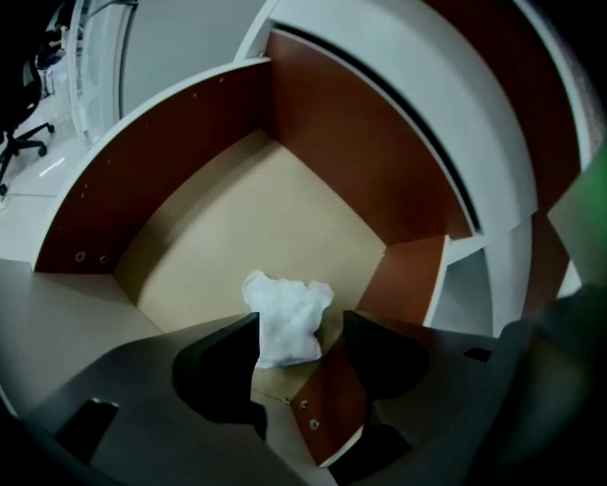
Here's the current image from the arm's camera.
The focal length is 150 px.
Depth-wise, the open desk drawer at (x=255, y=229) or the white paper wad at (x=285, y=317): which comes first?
the white paper wad
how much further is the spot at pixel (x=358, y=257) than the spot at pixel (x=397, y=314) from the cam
around 7.1 centimetres
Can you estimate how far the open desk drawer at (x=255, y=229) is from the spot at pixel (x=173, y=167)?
around 12.0 centimetres
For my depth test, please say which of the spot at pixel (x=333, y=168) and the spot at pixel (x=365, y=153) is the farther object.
the spot at pixel (x=333, y=168)
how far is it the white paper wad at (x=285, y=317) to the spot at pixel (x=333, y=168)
around 18.6 centimetres
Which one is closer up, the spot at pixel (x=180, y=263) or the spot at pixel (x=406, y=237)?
the spot at pixel (x=180, y=263)
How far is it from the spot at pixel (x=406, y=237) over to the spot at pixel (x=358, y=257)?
around 7.5 centimetres
